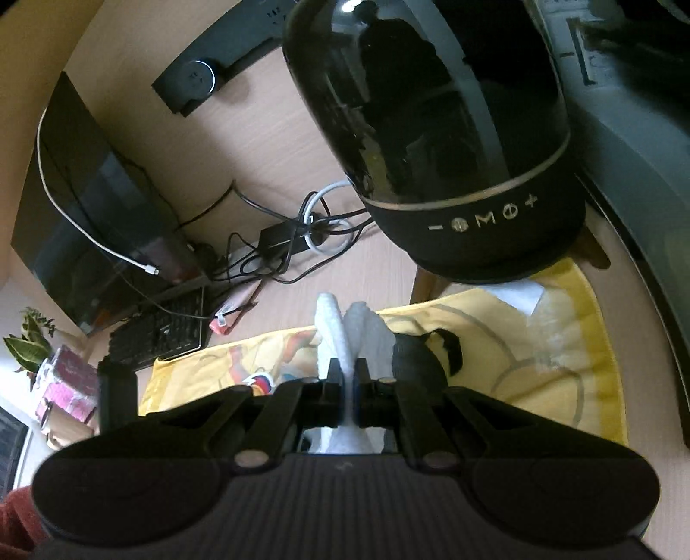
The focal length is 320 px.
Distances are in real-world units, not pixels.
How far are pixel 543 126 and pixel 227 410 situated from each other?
228 mm

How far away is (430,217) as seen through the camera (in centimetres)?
21.4

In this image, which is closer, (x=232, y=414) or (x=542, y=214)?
(x=232, y=414)

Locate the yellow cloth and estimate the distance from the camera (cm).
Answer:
[539,366], 23.0 cm

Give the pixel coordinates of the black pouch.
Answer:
(418, 358)

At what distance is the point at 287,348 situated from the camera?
16.19 inches

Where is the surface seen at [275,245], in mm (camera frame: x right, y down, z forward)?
(-116, -72, 539)

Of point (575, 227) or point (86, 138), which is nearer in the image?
point (575, 227)

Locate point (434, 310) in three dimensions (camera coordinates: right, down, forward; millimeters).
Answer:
(94, 24, 327)

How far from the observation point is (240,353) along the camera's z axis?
45.8cm

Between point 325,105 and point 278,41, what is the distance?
10.14 inches

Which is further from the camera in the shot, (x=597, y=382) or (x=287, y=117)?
(x=287, y=117)

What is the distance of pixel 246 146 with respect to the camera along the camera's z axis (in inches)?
18.21

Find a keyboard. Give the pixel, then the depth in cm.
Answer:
(160, 332), 57.4 cm

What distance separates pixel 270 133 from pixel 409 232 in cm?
32.5

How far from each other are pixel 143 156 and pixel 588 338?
688mm

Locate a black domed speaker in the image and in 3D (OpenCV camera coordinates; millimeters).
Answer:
[431,129], at (54, -97, 177)

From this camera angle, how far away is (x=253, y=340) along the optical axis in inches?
18.09

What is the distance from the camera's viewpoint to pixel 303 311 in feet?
1.485

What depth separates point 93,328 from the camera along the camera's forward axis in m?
0.693

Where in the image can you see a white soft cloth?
[345, 332]

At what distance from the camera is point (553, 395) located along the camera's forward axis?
0.685 ft
